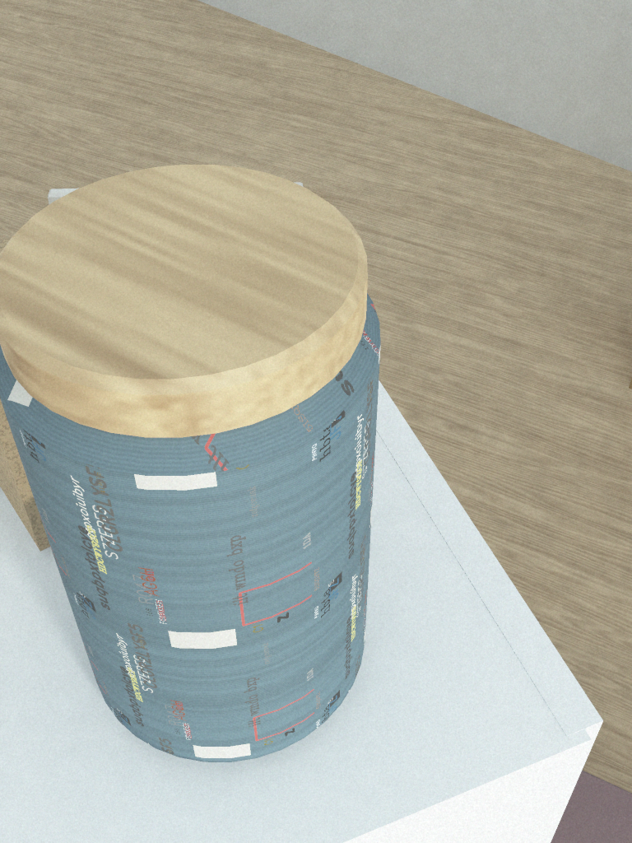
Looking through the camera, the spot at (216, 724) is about 25.0 cm away.
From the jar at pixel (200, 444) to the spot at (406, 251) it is 277.0 cm.
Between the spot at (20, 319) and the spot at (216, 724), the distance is 12.5 cm.
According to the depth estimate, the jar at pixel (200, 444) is 18.0 cm from the camera.
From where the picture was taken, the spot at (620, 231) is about 294.9 cm away.
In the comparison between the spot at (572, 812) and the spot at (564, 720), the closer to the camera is the spot at (564, 720).
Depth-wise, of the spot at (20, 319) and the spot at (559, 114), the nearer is the spot at (20, 319).
